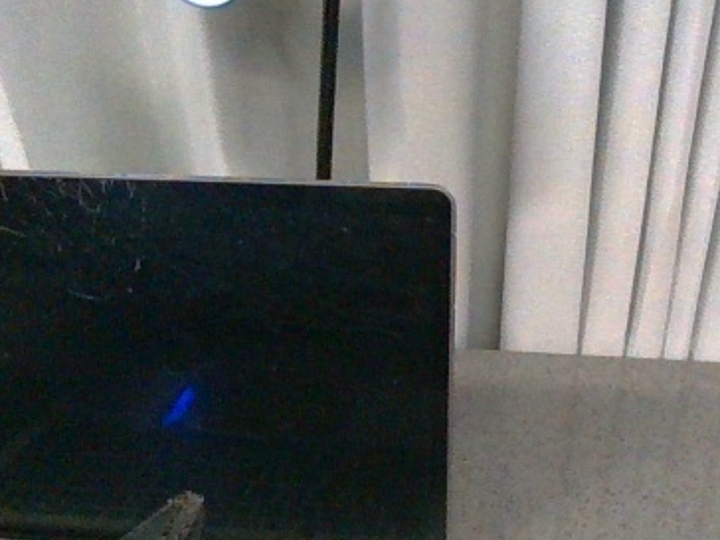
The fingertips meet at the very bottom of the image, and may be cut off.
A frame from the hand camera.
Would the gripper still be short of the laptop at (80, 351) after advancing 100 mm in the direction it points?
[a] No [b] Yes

b

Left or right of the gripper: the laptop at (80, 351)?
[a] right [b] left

b

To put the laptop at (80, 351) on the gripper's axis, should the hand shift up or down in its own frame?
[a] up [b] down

b

